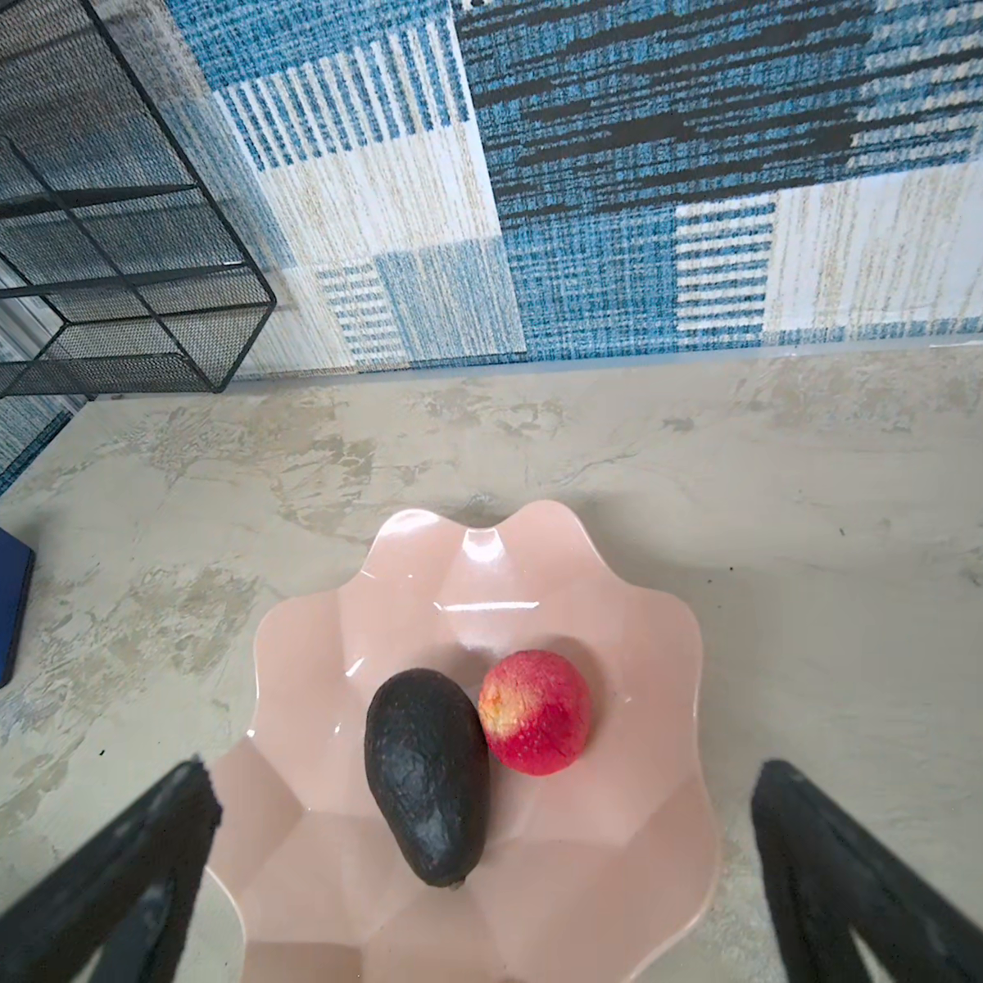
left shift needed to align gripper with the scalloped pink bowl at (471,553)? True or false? true
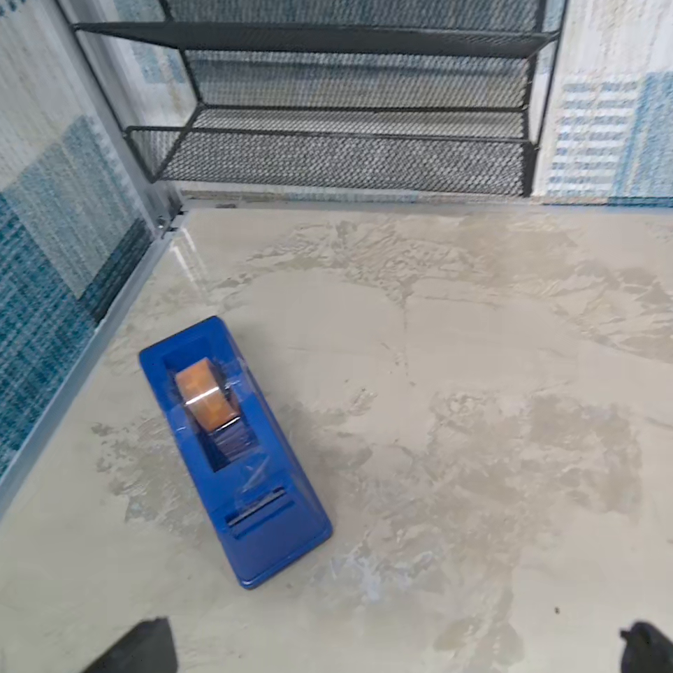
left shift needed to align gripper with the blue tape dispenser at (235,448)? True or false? true
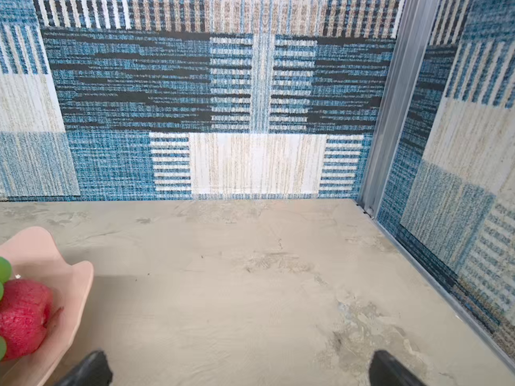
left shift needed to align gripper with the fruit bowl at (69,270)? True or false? true
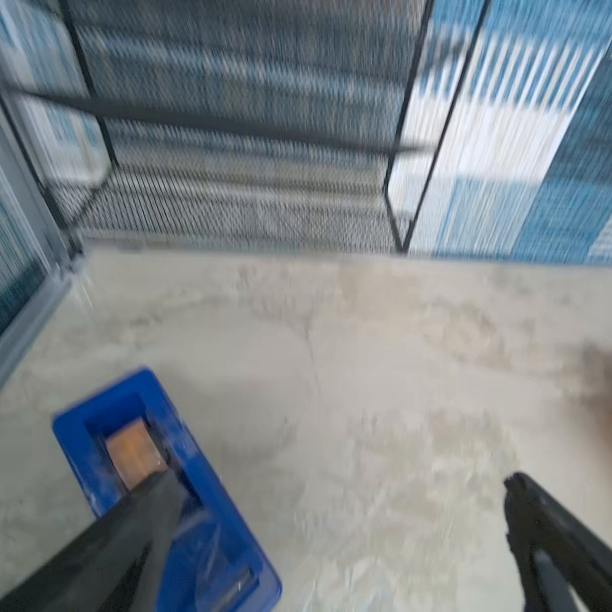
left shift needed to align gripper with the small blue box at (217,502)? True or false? true
